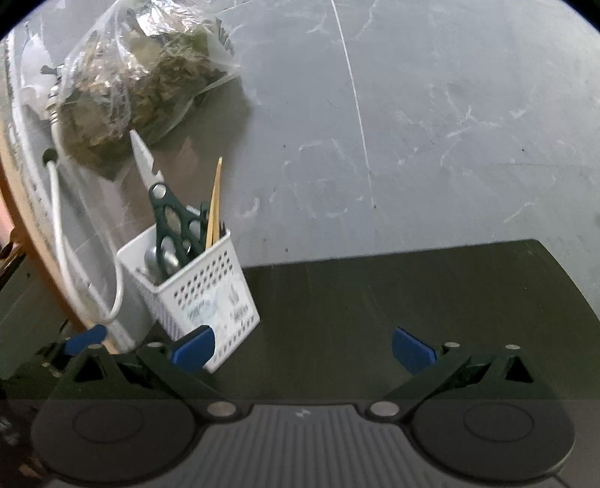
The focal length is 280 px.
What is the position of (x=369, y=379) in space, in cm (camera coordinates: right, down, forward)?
(7.0, 12.7, 27.4)

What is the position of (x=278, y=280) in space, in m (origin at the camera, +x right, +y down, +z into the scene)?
(-0.042, 0.034, 0.460)

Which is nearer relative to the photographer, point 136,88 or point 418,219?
point 136,88

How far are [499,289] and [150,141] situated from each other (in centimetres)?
52.1

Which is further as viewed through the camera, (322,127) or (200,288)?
(322,127)

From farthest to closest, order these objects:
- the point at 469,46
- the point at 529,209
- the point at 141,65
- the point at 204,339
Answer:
the point at 529,209
the point at 469,46
the point at 141,65
the point at 204,339

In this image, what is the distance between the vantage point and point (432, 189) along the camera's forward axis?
0.385 meters

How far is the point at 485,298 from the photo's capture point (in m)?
0.319

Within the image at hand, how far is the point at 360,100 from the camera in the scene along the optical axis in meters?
0.331

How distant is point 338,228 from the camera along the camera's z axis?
44.9 cm

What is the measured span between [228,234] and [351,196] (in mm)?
201

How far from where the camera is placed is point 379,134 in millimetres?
355

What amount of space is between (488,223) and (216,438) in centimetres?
48.7

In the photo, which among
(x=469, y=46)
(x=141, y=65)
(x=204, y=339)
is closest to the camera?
(x=204, y=339)

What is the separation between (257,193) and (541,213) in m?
0.503

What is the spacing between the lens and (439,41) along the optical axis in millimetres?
257

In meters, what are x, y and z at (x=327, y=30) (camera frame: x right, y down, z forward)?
(0.031, -0.307, 0.278)

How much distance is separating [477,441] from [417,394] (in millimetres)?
24

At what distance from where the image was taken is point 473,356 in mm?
78

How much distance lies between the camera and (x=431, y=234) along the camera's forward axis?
0.426 m

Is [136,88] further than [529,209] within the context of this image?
No

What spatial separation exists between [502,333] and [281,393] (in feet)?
0.888

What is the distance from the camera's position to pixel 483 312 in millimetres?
301
